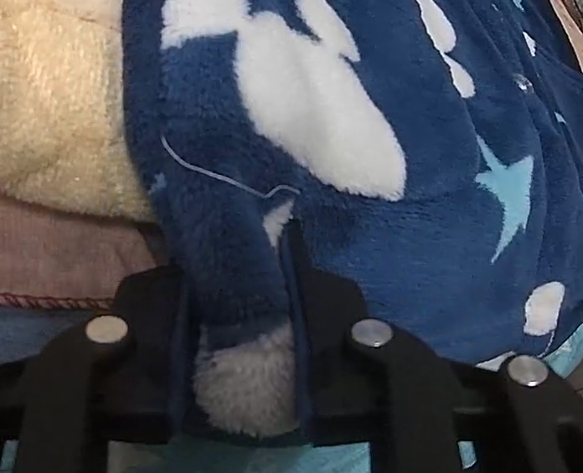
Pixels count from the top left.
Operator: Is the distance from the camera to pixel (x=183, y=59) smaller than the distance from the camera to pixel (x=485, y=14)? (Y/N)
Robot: Y
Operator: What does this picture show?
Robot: It shows a close-up of a dark gripper at a fold of fuzzy navy fabric with white and light blue shapes, next to pale yellow and pinkish fabrics.
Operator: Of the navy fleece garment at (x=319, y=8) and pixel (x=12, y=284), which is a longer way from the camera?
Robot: the navy fleece garment at (x=319, y=8)
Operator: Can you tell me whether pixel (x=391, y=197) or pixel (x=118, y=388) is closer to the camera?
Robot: pixel (x=118, y=388)
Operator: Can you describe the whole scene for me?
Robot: A plush navy fabric with white patches and a light blue star shape fills most of the view, with a loose pale thread lying on it. To its left are a fuzzy pale yellow fabric and a dusty pink one with reddish stitching along its edge. Dark gripper parts with round metallic-looking fasteners reach in along the bottom, with a fold of the navy fabric between them.
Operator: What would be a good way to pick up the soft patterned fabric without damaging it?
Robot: Pinch a fold gently and lift slowly
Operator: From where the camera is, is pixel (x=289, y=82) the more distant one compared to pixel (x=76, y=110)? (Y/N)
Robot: Y
